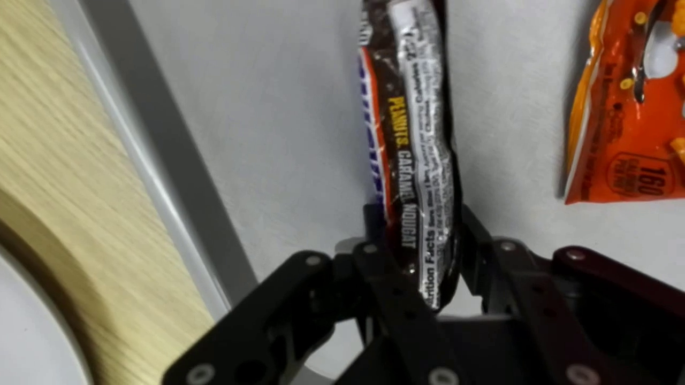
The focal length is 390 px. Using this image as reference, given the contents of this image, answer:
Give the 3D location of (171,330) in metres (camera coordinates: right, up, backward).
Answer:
(-0.091, -0.074, -0.203)

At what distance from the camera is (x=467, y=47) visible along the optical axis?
150mm

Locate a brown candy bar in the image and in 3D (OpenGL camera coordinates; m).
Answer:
(406, 134), at (0.021, 0.018, -0.133)

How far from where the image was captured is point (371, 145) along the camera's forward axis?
13.9 cm

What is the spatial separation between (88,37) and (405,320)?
0.482ft

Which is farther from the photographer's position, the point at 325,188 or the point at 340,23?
the point at 325,188

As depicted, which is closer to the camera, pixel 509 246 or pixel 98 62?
pixel 509 246

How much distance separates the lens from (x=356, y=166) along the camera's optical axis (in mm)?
167

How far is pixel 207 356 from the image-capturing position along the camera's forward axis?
0.270 ft

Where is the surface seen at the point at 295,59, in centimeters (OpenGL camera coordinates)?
(-2.0, 5.1, -15.5)

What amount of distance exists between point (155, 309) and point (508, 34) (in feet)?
0.674

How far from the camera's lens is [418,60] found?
0.124 m

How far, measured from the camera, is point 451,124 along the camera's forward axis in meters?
0.137

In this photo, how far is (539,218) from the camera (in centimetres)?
17.0

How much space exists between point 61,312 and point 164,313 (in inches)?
2.15

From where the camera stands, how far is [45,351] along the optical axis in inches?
8.11

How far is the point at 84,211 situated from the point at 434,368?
0.594ft
